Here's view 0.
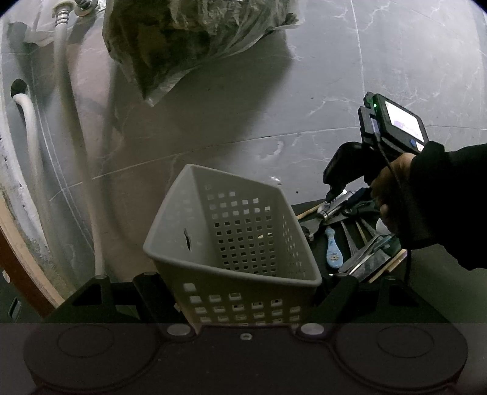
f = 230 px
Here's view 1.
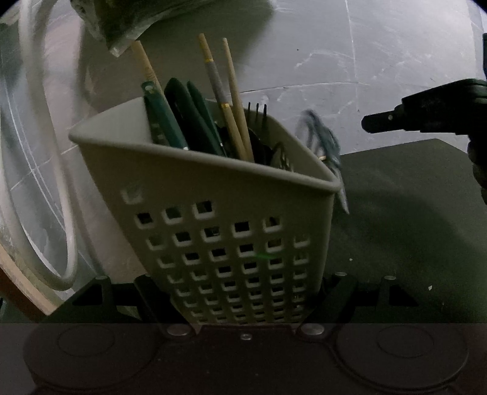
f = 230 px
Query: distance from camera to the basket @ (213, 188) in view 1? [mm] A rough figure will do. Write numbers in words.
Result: sixty-five millimetres
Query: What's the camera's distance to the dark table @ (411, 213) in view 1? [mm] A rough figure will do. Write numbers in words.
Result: two hundred fifty millimetres
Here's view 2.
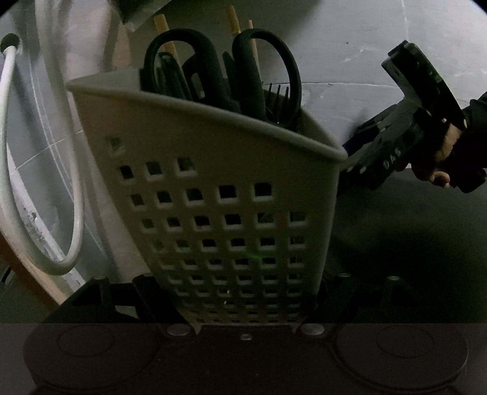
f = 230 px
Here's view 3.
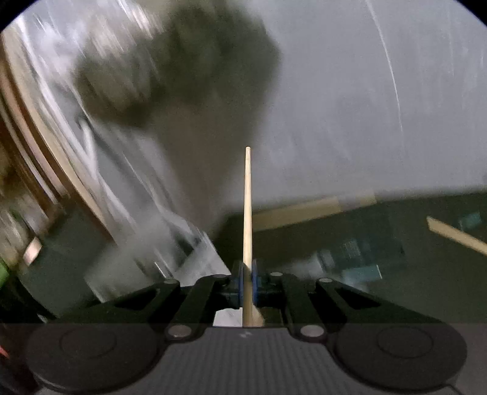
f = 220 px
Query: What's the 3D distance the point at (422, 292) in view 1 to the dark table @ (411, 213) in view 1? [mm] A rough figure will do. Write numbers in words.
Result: one hundred thirty millimetres
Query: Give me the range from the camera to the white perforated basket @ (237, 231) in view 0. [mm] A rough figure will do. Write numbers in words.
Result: two hundred fourteen millimetres
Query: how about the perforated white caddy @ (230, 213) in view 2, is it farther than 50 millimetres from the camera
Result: yes
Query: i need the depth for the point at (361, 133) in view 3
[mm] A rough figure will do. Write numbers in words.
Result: three hundred millimetres
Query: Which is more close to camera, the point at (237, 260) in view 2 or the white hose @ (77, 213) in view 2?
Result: the point at (237, 260) in view 2
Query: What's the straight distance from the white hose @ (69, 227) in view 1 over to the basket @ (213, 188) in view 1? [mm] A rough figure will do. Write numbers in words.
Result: three hundred sixty-one millimetres
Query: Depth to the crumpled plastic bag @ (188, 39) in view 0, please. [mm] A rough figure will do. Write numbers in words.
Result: one hundred seventy-four millimetres
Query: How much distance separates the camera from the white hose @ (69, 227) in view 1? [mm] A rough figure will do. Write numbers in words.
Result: two hundred eighty-nine millimetres
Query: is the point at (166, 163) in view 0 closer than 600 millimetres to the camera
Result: yes
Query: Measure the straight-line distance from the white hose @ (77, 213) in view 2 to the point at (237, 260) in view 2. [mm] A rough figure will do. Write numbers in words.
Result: three hundred fifty-five millimetres
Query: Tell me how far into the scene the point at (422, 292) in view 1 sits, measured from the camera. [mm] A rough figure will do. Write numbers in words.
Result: one hundred fifty-eight millimetres
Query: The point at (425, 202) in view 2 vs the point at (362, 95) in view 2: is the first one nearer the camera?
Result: yes
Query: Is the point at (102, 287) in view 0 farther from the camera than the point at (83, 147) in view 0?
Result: no
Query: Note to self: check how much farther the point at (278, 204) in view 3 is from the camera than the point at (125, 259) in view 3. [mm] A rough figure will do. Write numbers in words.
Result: two hundred thirty-three millimetres
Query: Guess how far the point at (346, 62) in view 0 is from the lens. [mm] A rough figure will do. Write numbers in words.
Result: three hundred twenty-eight millimetres
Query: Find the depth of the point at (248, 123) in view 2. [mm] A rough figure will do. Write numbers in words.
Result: fifty-one millimetres
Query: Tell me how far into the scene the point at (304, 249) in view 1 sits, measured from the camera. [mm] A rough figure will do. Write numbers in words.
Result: seventy-eight millimetres
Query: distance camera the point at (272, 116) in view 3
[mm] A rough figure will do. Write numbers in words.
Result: three hundred forty millimetres
